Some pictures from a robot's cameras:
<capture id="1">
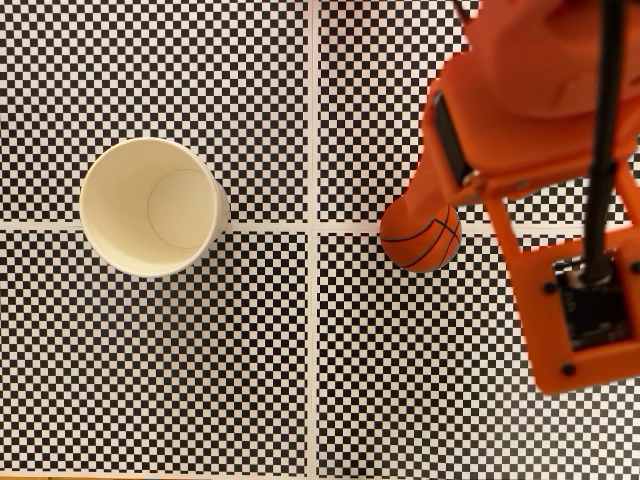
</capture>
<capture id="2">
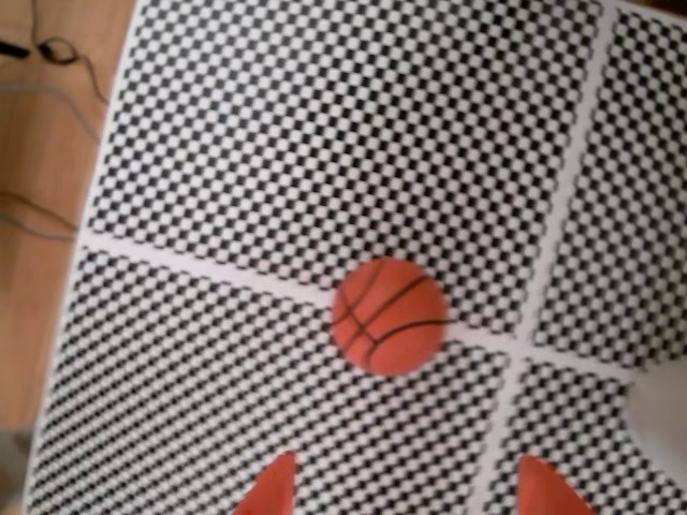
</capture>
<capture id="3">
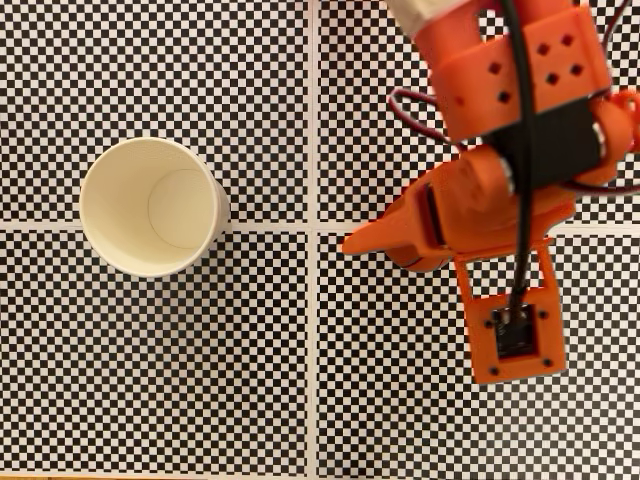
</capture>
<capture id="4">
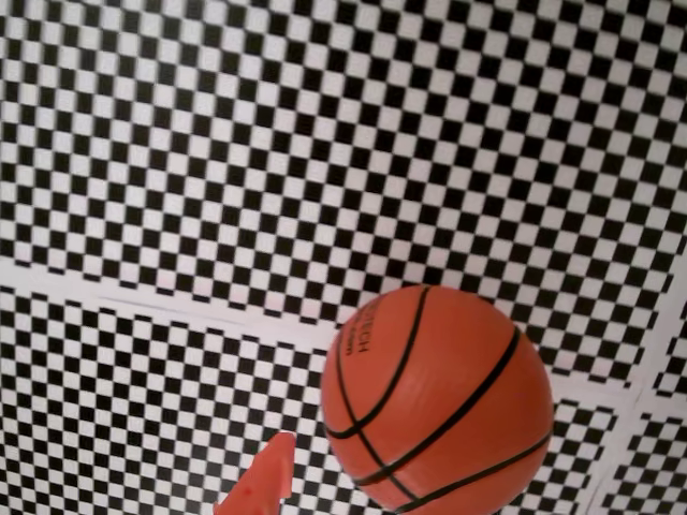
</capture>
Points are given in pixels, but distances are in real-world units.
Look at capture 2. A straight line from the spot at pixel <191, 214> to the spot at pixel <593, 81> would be 25 cm long.
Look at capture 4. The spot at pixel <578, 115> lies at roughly 12 cm from the camera.
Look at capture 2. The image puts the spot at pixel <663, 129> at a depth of 22 cm.
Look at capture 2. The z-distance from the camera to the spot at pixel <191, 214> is 23 cm.
